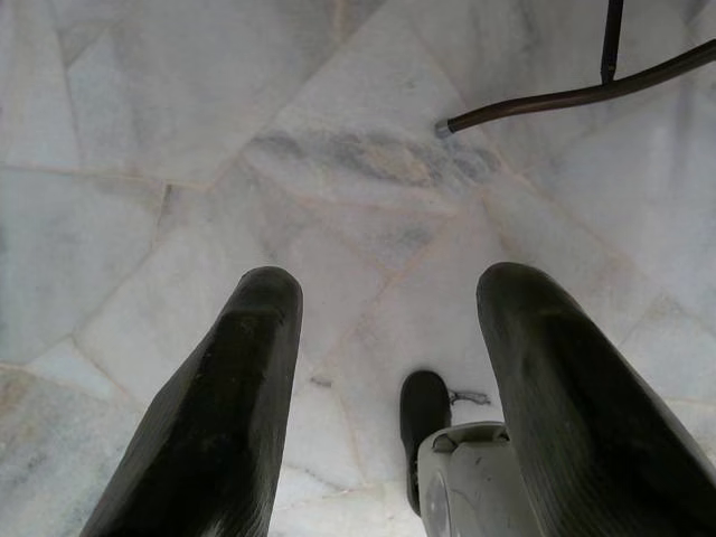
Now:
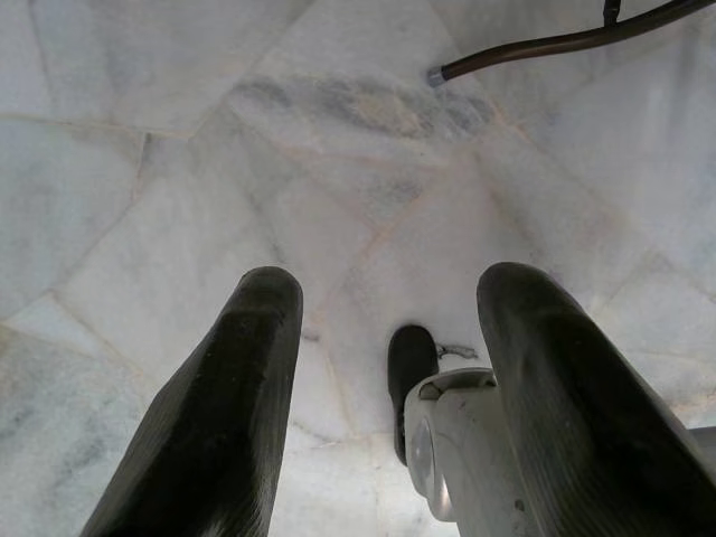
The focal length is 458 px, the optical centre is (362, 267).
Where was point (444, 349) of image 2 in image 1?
[456, 395]
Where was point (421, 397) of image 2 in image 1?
[435, 449]
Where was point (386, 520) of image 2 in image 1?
out of view
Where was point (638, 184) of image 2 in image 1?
[644, 229]
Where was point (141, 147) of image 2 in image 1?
[162, 197]
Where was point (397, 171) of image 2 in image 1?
[407, 219]
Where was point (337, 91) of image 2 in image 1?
[348, 143]
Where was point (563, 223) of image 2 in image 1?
[571, 268]
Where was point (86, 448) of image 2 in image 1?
[97, 495]
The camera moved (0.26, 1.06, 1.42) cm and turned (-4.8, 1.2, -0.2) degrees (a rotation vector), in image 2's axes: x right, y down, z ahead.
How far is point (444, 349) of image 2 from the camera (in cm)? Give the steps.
Same point in image 1: (456, 395)
Lens distortion: small
With the camera's turn undone = (456, 395) rotated by (4.8, -1.2, 0.2) degrees = (444, 354)
Disparity in y = 354 - 349 = 5 px, too small to triangulate
Depth by eye: about 65.0 cm
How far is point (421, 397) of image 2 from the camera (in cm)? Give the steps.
Same point in image 1: (435, 449)
Lens distortion: small
With the camera's turn undone = (435, 449) rotated by (4.8, -1.2, 0.2) degrees = (423, 406)
Disparity in y = 406 - 397 = 9 px, too small to triangulate
Depth by eye: about 34.7 cm
